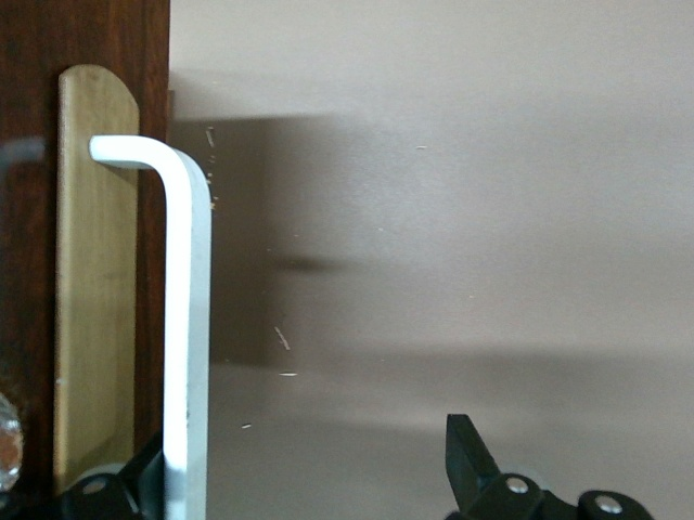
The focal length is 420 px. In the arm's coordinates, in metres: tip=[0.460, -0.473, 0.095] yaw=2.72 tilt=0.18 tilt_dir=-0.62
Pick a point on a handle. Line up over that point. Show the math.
Handle: pixel (189, 221)
Where the gripper would land: (362, 353)
Offset right in the picture ~ -0.021 m
Offset up in the picture ~ 0.077 m
Picture right, in the arm's axes = (cos(yaw), sin(yaw)) = (cos(2.72), sin(2.72)) = (-0.912, 0.409)
Picture up, in the arm's axes = (-sin(yaw), cos(yaw)) = (-0.409, -0.912)
Move = offset right * picture right + offset up * picture up = -0.021 * (-0.912, 0.409) + 0.077 * (-0.409, -0.912) = (-0.012, -0.079) m
New position = tip + move = (0.460, -0.473) + (-0.012, -0.079) = (0.448, -0.552) m
Length of the move = sqrt((-0.012)**2 + (-0.079)**2) = 0.080 m
Lined up before moving (within 0.02 m)? 0.080 >= 0.02, so no
